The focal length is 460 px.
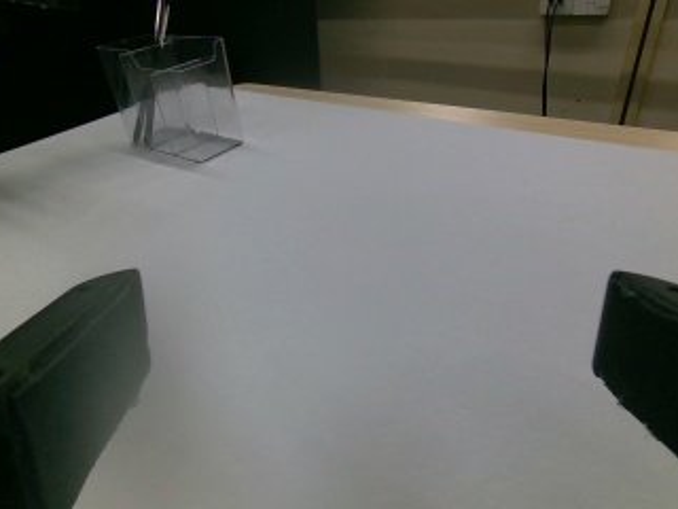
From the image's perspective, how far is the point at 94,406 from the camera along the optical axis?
0.070 m

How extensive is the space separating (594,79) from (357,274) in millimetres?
1350

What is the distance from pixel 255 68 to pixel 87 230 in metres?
1.035

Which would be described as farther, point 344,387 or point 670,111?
point 670,111

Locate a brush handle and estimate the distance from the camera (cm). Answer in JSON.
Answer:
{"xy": [162, 22], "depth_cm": 44.3}

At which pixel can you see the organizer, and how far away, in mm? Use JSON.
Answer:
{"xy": [174, 96], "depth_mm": 401}

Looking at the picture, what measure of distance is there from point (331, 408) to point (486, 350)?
76 millimetres

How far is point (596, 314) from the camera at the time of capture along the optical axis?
225 millimetres

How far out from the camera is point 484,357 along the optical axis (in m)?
0.210

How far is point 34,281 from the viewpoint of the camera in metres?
0.297

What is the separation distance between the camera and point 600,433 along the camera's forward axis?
0.175 meters

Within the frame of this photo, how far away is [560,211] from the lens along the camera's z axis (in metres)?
0.305

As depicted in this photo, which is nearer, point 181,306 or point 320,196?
point 181,306

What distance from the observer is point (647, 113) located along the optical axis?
129.0 centimetres

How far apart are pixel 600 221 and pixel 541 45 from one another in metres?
1.259

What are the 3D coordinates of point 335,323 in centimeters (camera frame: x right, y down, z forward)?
(-0.2, 3.6, 23.8)

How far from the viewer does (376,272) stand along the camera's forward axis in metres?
0.271

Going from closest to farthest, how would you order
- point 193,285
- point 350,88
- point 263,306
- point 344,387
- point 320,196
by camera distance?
point 344,387, point 263,306, point 193,285, point 320,196, point 350,88

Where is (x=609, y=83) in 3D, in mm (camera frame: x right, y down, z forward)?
(750, -474, 1289)
